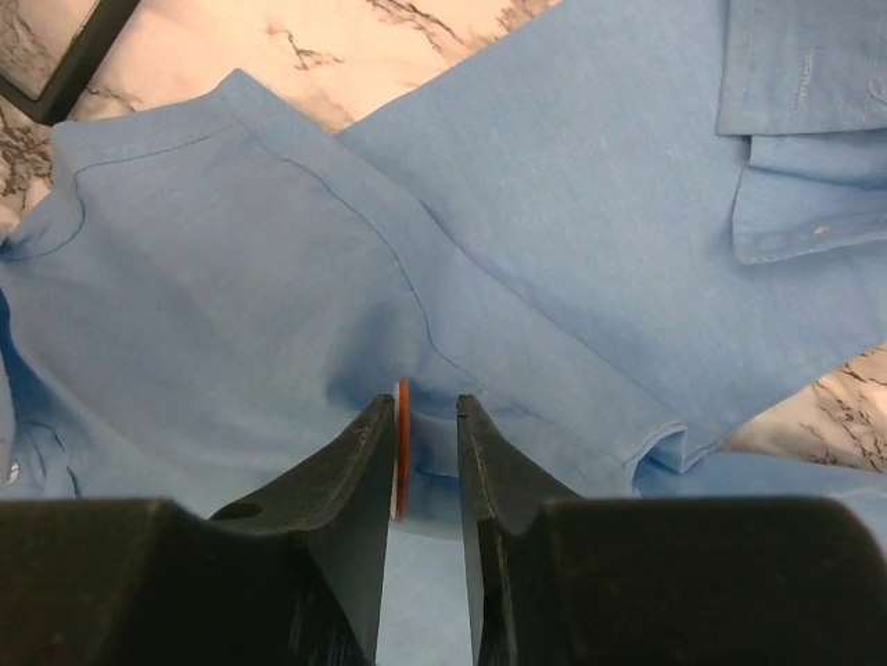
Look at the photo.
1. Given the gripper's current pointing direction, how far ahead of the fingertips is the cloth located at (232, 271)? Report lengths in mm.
61 mm
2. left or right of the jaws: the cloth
left
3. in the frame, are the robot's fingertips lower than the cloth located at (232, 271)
yes
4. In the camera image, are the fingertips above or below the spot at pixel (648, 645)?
above
